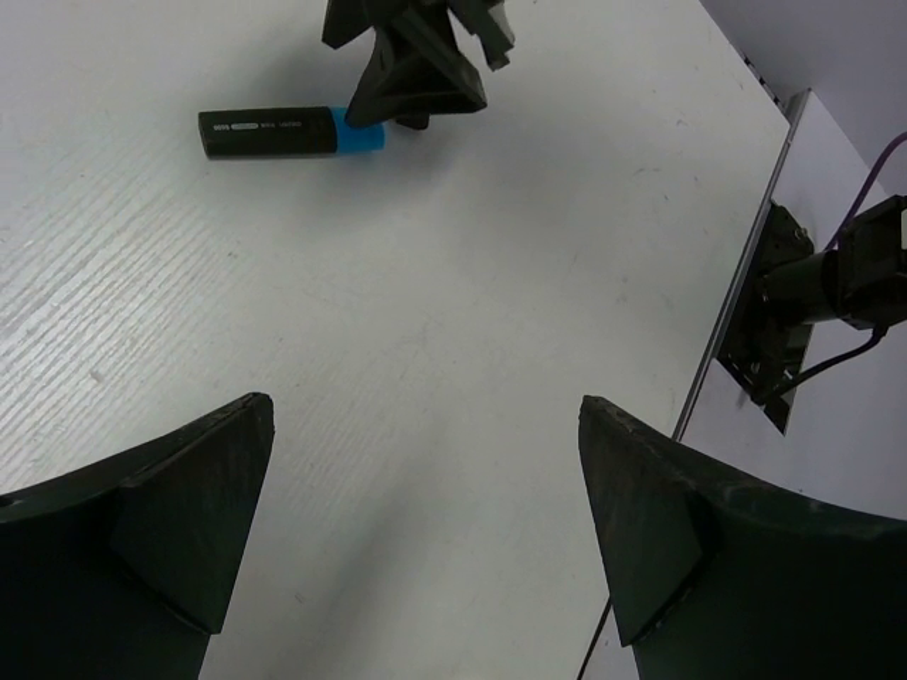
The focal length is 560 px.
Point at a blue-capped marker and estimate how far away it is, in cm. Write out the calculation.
Pixel: (313, 131)
Opposite edges: (202, 135), (383, 129)
Apparent span = √((383 - 202)² + (135 - 129)²) = 181 px
Actual span ≈ 10.4 cm
Depth = focal length × actual span / apparent span = 560 × 10.4 / 181 = 32.2 cm
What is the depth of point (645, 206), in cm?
47.5
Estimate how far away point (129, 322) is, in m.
0.27
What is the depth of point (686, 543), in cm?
8.1
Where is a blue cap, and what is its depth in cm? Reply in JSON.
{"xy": [355, 140], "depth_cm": 33.4}
